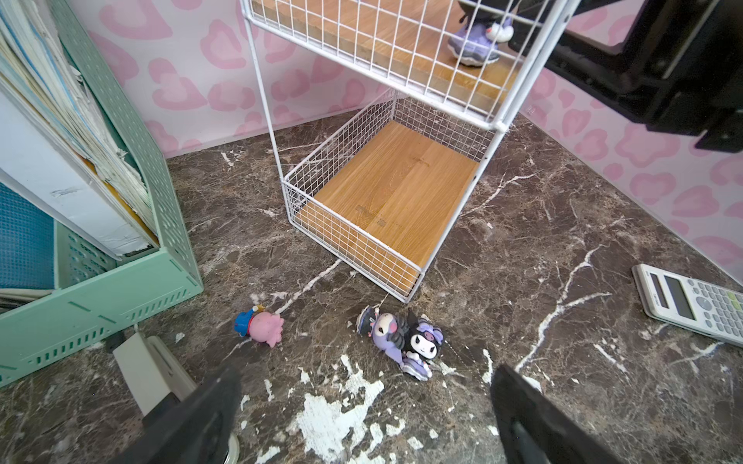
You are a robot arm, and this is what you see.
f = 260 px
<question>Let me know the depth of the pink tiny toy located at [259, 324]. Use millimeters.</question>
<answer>280 mm.</answer>
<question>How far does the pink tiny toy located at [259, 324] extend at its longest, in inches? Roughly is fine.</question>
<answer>2 in.</answer>
